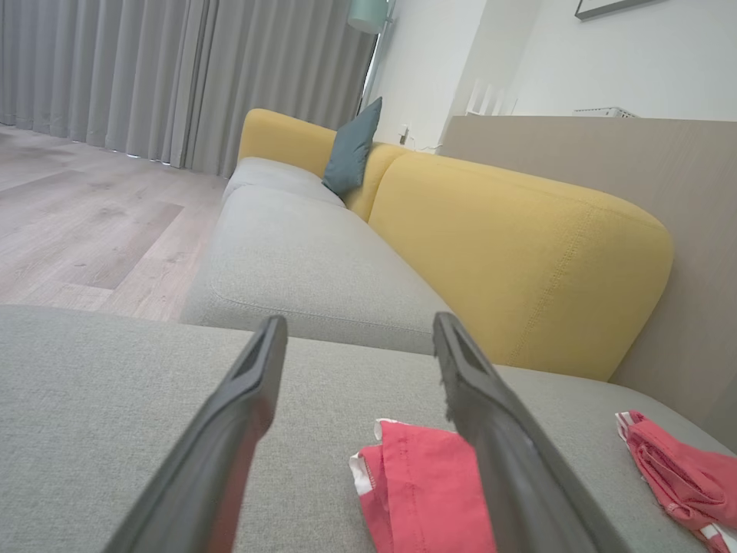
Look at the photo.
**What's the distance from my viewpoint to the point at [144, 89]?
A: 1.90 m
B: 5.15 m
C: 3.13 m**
C

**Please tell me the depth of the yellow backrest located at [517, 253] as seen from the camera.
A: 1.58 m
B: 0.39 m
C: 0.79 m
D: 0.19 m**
C

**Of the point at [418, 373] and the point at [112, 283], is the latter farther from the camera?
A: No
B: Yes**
B

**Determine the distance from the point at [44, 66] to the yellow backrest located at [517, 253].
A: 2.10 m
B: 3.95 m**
B

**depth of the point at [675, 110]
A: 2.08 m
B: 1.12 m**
B

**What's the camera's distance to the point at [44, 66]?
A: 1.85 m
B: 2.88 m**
B

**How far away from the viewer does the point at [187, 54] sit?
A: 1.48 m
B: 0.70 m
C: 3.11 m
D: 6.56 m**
C

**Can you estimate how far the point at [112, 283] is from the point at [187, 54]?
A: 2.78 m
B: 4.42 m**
A

